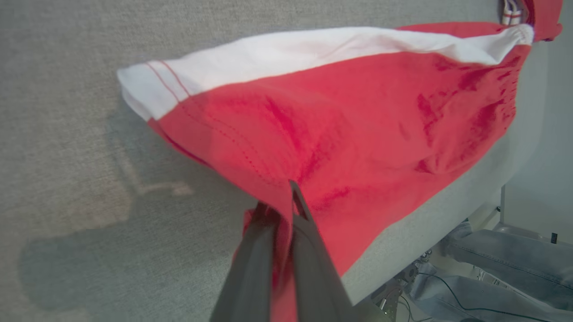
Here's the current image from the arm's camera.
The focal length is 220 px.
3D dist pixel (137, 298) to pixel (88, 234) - 4.6 cm.
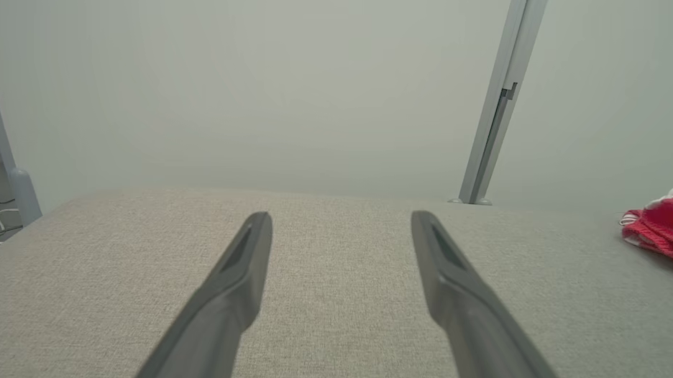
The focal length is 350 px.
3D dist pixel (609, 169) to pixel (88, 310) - 97.0 cm.
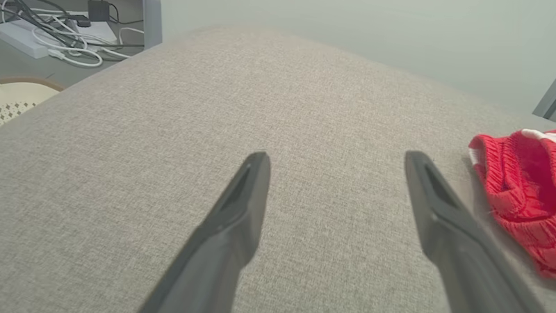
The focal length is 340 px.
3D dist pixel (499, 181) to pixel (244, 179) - 22.1 cm.
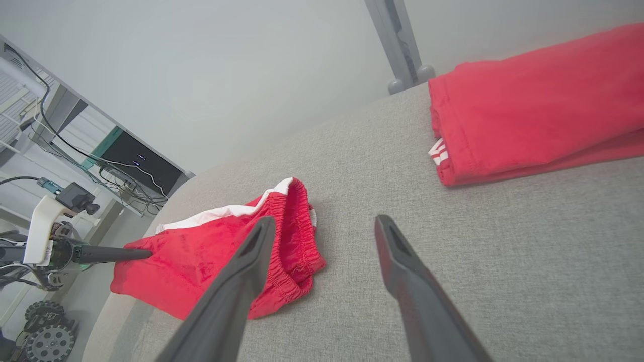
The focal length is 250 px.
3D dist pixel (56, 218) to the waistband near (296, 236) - 30.3 cm.
